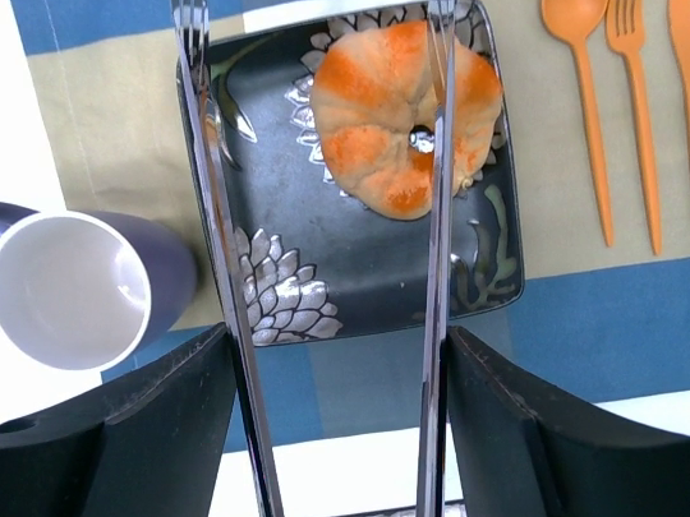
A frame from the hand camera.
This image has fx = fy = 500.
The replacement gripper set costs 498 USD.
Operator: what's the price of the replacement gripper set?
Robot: 498 USD
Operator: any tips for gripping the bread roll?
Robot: squeeze gently so it doesn't get crushed
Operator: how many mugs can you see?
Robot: There is one mug.
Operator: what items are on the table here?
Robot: mug, plate, bread, utensils, striped cloth
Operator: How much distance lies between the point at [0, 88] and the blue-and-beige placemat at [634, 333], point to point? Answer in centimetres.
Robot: 45.5
